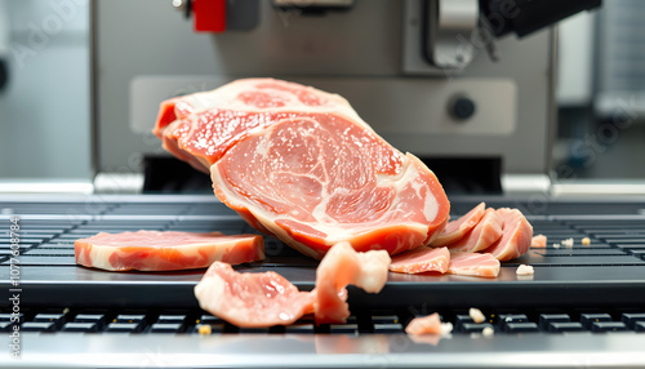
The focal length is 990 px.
Find the bigger object: the small meat scrap at column 165, row 250 or the raw pork meat at column 305, row 167. -> The raw pork meat.
How far away from the viewer does the small meat scrap at column 165, row 250 sit? -> 598 mm.
